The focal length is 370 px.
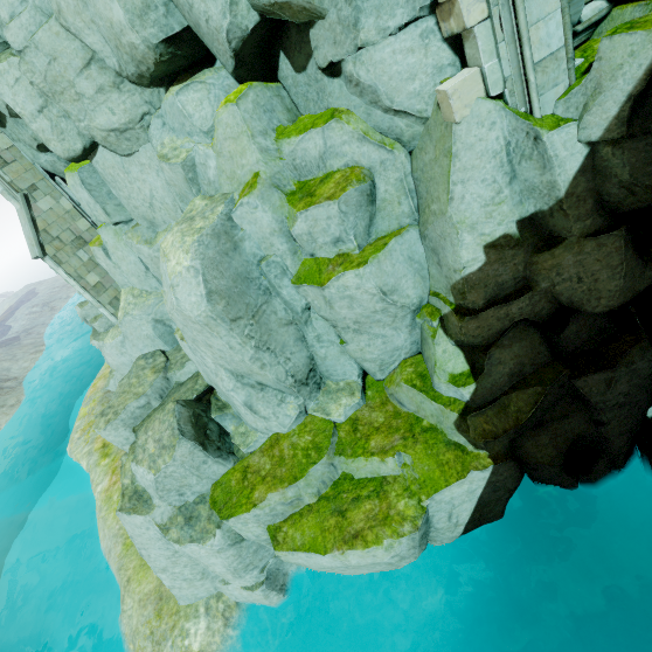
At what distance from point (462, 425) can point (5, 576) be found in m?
23.8

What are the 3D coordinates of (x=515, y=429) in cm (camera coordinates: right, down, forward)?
(356, 196, 713)

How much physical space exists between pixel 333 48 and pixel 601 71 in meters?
3.59

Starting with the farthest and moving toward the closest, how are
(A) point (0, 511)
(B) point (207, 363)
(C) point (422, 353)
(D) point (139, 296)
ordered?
(A) point (0, 511)
(D) point (139, 296)
(B) point (207, 363)
(C) point (422, 353)

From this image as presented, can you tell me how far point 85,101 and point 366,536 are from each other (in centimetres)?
1127

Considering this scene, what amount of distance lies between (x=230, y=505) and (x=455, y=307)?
6.47m

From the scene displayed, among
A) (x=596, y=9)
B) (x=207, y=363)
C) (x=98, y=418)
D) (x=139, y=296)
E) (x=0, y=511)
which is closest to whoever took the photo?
(x=596, y=9)

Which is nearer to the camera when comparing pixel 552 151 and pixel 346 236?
pixel 552 151

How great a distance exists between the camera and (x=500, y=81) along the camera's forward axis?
5.16m

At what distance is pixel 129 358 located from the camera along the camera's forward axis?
14634 millimetres

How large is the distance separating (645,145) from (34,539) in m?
26.4

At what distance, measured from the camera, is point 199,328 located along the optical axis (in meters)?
7.53

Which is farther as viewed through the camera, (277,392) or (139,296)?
(139,296)

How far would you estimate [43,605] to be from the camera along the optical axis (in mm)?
15072

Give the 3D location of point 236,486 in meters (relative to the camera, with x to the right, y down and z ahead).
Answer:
(-2.11, 3.78, 8.58)

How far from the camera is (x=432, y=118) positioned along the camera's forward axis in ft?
19.5

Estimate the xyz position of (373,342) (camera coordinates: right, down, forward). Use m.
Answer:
(1.04, 0.39, 8.36)

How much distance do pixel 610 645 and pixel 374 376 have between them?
6.51 meters

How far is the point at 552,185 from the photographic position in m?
5.61

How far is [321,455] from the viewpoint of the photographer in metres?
8.37

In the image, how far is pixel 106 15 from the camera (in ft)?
22.1

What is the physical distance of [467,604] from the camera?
27.0ft

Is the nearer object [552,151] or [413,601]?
[552,151]
